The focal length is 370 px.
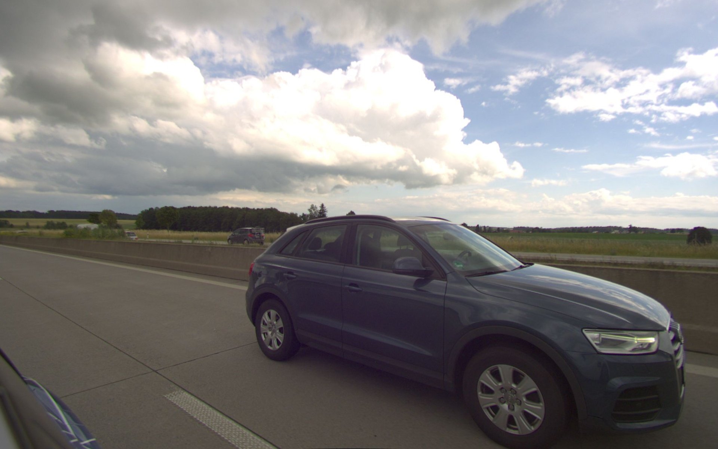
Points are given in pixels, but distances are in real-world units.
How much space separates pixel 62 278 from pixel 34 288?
2.13m

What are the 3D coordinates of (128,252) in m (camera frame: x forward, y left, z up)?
(16.54, 9.98, -1.26)

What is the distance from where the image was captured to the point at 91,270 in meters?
14.0

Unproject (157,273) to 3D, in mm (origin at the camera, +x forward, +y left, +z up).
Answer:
(12671, 6651, -1659)

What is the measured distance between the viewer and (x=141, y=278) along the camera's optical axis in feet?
37.2

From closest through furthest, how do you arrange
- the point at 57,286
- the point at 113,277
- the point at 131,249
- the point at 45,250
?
the point at 57,286, the point at 113,277, the point at 131,249, the point at 45,250

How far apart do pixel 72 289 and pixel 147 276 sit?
2370 mm

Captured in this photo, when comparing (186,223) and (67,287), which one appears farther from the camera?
(67,287)

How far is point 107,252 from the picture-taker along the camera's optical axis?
60.4ft

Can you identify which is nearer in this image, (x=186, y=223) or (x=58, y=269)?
(x=186, y=223)

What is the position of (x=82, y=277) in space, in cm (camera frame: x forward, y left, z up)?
(1185, 859, -169)

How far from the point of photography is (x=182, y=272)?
41.6 ft

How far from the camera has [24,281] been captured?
35.6 feet

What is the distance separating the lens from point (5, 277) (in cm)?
1194

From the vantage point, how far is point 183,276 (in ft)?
38.0

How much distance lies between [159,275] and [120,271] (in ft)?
7.40

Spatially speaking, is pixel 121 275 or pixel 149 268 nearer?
pixel 121 275

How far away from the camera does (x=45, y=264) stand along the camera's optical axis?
1682 cm

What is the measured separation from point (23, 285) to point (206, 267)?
4.65m

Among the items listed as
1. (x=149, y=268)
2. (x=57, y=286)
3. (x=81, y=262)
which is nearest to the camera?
(x=57, y=286)

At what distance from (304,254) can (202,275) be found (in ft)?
26.0

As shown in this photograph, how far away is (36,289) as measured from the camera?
960cm

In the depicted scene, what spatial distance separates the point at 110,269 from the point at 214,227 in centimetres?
1109
